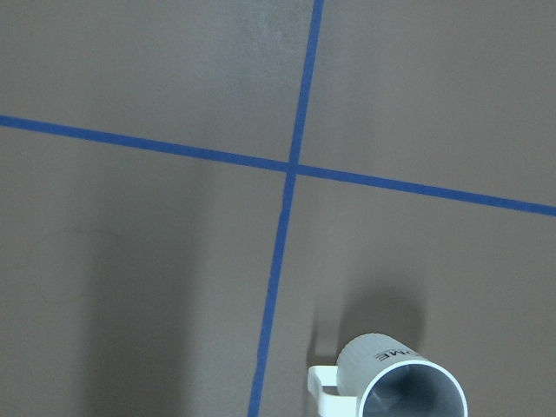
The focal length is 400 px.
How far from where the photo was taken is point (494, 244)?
40.9 centimetres

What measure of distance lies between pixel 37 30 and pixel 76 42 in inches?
1.52

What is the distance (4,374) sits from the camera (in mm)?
363

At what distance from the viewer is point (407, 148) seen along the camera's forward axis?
1.342 feet

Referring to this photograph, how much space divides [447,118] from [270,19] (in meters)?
0.208

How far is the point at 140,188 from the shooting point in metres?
0.385

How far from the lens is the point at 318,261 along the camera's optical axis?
394 millimetres

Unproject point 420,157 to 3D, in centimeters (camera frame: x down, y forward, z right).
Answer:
(-5.1, 41.0, 14.4)

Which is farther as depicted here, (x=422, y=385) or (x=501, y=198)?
(x=501, y=198)

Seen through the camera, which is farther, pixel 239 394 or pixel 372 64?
pixel 372 64

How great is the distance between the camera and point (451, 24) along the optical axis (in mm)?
423

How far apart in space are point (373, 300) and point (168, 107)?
0.908 ft

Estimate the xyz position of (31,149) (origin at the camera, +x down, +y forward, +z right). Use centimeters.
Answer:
(-5.4, 37.9, -23.4)

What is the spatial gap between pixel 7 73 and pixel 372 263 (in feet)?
1.304

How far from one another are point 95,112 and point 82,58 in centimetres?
5.5

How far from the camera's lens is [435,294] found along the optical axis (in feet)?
1.316

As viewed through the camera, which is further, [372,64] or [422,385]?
[372,64]

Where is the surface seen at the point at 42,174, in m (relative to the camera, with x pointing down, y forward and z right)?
(-0.031, 0.378, -0.223)

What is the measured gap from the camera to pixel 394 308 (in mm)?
397

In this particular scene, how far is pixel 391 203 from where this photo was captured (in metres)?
0.404

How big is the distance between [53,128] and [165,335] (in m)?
0.224
